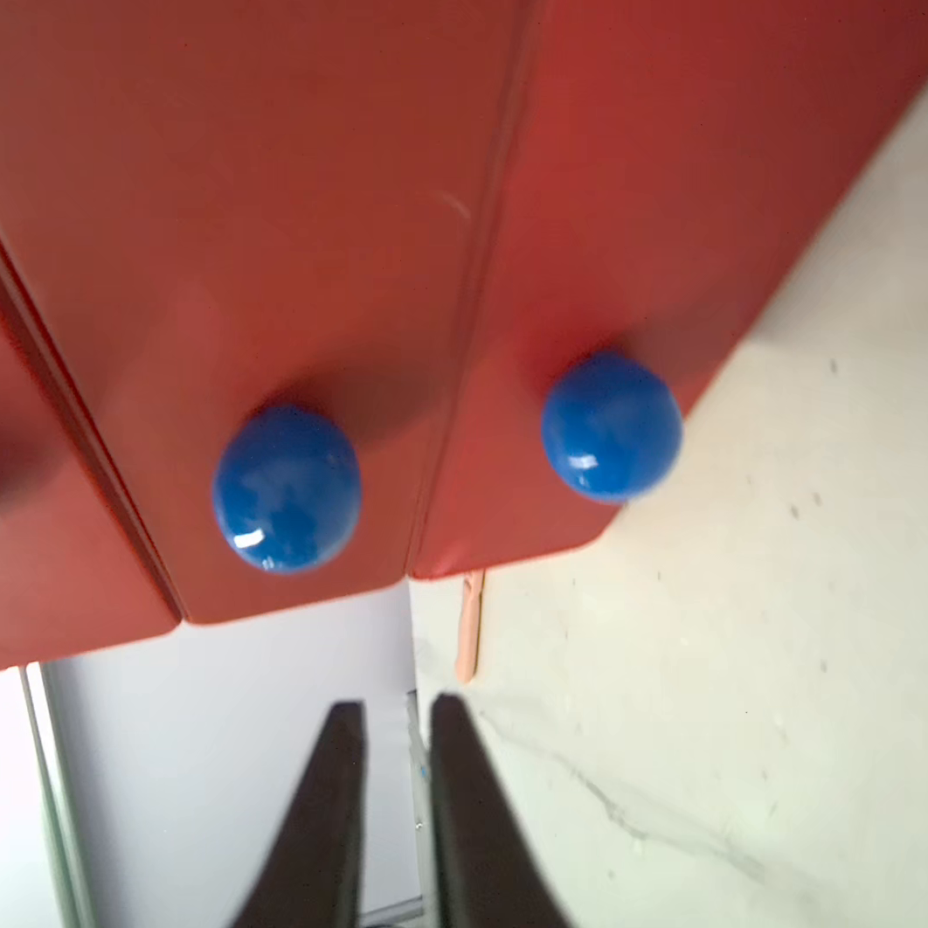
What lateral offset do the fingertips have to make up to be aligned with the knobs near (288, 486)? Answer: 0.020 m left.
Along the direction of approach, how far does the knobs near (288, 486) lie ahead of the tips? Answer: Around 0.029 m.
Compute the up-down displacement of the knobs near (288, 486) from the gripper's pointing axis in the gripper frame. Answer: 0.024 m up.
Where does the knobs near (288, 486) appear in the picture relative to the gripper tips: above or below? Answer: Above.
